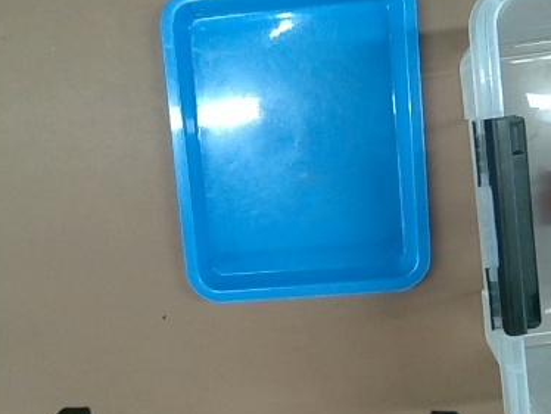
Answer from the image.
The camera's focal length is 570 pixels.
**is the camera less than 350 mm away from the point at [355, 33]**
nope

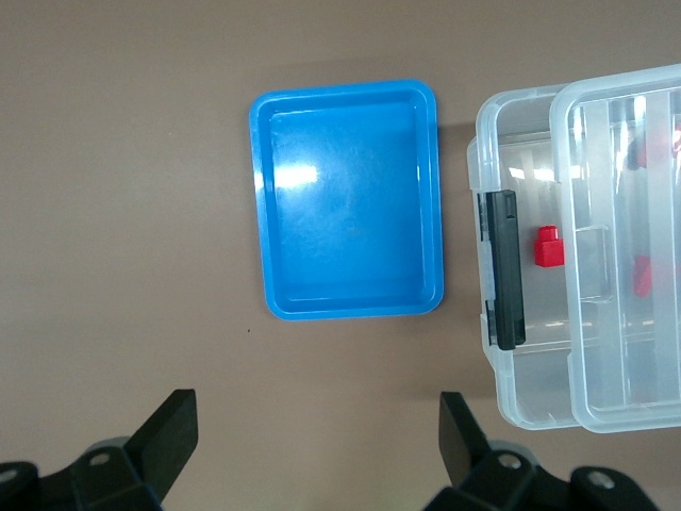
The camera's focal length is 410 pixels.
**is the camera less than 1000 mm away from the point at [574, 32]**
yep

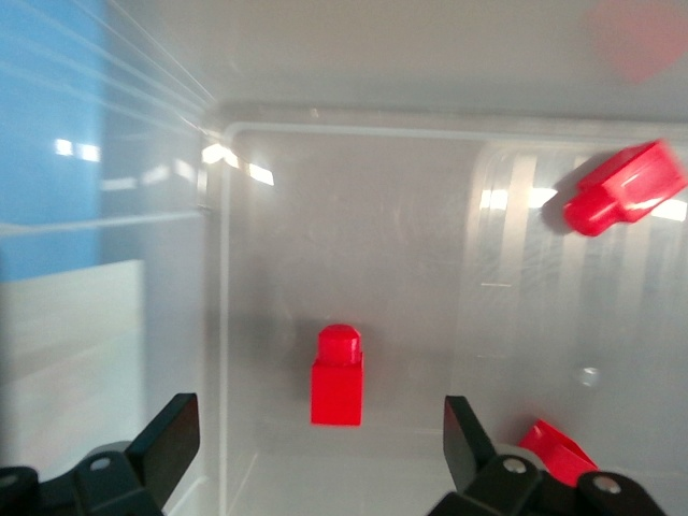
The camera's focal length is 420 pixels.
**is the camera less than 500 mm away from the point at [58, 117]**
yep

